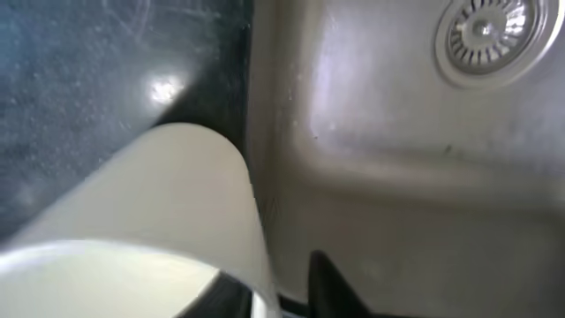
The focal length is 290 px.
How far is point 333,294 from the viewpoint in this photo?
0.068 m

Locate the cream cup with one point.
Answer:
(151, 212)

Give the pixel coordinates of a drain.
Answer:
[488,33]
